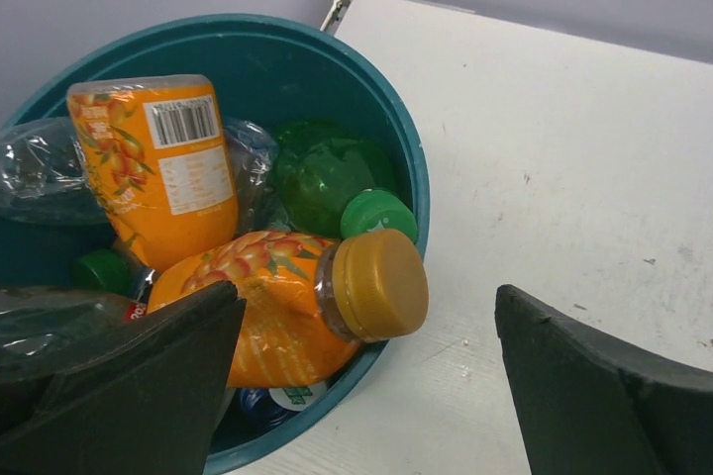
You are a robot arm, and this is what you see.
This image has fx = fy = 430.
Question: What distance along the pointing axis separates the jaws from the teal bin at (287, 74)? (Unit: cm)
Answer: Approx. 16.9 cm.

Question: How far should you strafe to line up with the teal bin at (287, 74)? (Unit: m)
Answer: 0.055 m to the left.

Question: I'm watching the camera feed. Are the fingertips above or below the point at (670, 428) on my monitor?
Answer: Above.

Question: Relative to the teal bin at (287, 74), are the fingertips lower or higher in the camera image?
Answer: Lower.

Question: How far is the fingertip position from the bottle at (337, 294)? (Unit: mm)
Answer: Approx. 10 mm.

